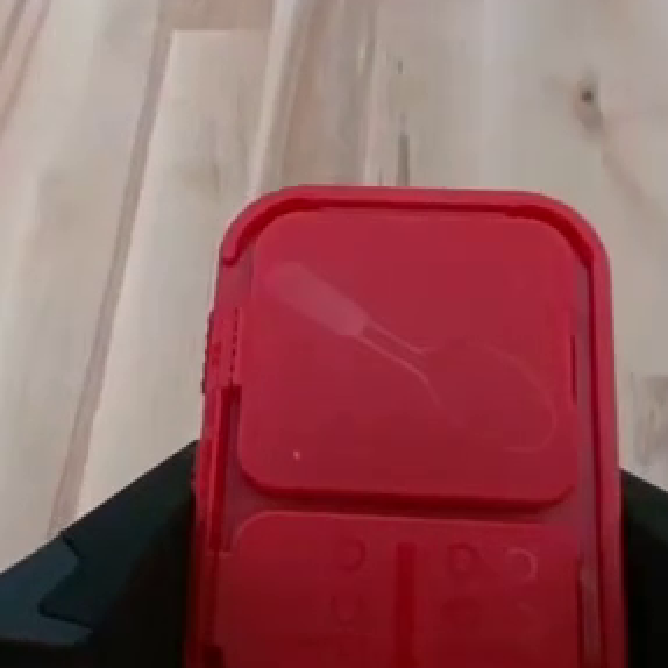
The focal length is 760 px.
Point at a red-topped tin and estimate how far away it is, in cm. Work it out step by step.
Position in the image: (406, 634)
Opposite edges: (199, 474), (617, 474)
Size in the image = 617 - 199 = 418 px
True size ≈ 4.7 cm
Distance from the camera = focal length * true size / size in the image = 760 * 4.7 / 418 = 8.5 cm
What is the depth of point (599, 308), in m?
0.088
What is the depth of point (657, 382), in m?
0.245
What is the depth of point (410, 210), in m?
0.093
